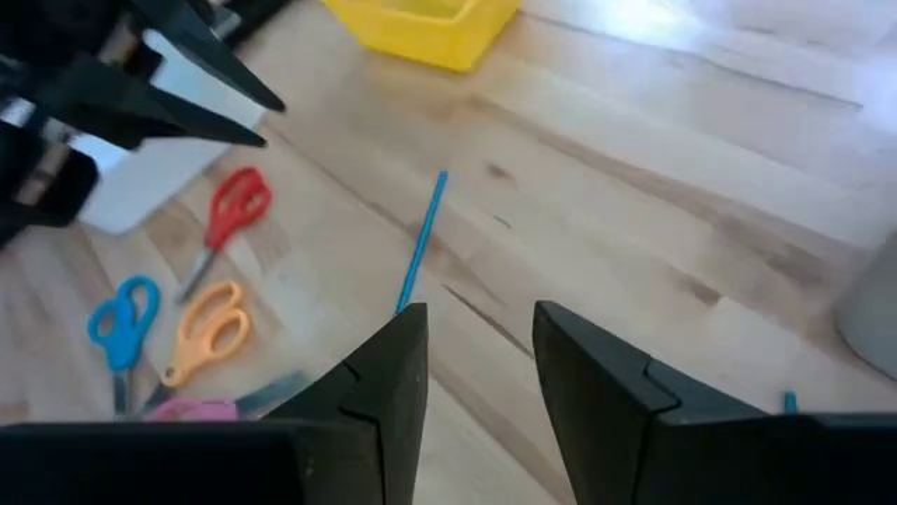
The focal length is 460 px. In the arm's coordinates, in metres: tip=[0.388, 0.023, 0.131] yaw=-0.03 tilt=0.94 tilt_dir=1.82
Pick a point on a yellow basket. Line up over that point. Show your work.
Yellow basket: at (437, 32)
Spot straight below the gripper: (569, 424)
Error right in the image ≈ -0.054 m
Error up in the image ≈ 0.269 m
Image right, in the arm's axes = (cos(yaw), sin(yaw)) = (cos(-0.03), sin(-0.03)) = (1.000, -0.030)
Image up, in the arm's axes = (-sin(yaw), cos(yaw)) = (0.030, 1.000)
Move = error right × image right + error up × image up = -0.054 × (1.000, -0.030) + 0.269 × (0.030, 1.000) = (-0.046, 0.271) m
New position = tip + move = (0.388, 0.023) + (-0.046, 0.271) = (0.342, 0.294) m
Distance to move = √((-0.046)² + 0.271²) = 0.275 m
Already lined up (within 0.02 m)? 0.275 ≥ 0.02, so no
